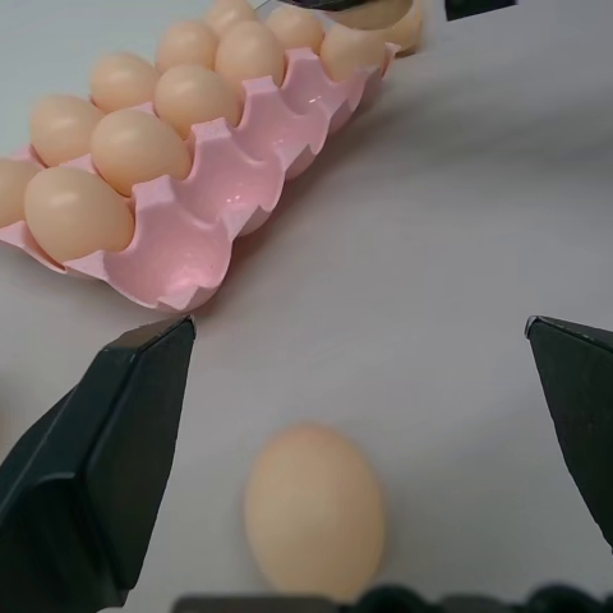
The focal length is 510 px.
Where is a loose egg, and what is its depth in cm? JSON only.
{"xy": [313, 515], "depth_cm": 12.9}
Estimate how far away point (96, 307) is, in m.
0.219
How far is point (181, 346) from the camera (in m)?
0.096
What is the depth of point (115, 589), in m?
0.070
